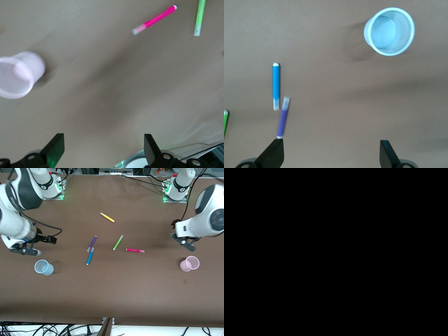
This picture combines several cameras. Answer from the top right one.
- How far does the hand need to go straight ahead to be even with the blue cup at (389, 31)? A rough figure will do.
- 10 inches more.
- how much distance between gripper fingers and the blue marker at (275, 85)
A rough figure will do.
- approx 13 inches
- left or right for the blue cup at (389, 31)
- For the blue cup at (389, 31), it's right.
